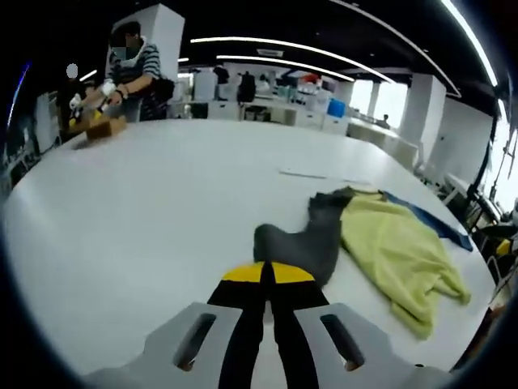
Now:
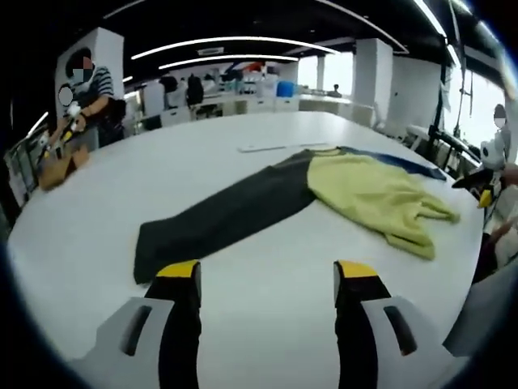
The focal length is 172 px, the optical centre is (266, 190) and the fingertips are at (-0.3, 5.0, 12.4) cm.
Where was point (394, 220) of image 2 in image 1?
[406, 288]
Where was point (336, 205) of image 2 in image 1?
[358, 256]
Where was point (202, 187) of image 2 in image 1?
[234, 203]
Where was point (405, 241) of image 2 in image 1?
[407, 313]
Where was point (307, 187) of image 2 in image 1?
[338, 230]
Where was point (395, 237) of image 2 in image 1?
[399, 307]
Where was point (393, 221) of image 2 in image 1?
[405, 289]
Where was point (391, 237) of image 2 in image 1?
[396, 305]
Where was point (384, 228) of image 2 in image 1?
[393, 293]
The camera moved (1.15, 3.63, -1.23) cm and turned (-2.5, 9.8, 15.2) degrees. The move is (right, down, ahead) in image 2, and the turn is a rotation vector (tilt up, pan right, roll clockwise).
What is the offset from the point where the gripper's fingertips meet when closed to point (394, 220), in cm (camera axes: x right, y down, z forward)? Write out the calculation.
Same point in image 1: (406, 288)
Lens distortion: too large to triangulate
Estimated depth ≈ 21.8 cm
Right of the camera ≈ 20.7 cm
Down from the camera ≈ 4.9 cm
From the fingertips = (right, down, depth) - fingertips = (20.7, 4.9, 21.8) - (-0.3, 5.0, 12.4) = (21.0, -0.1, 9.4) cm
If I closed now, would that point be between the fingertips? no
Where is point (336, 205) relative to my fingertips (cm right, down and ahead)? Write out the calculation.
Same point in image 1: (358, 256)
Lens distortion: too large to triangulate
Estimated depth ≈ 25.7 cm
Right of the camera ≈ 11.1 cm
Down from the camera ≈ 2.3 cm
From the fingertips = (right, down, depth) - fingertips = (11.1, 2.3, 25.7) - (-0.3, 5.0, 12.4) = (11.4, -2.7, 13.3) cm
If I closed now, would that point be between the fingertips? no
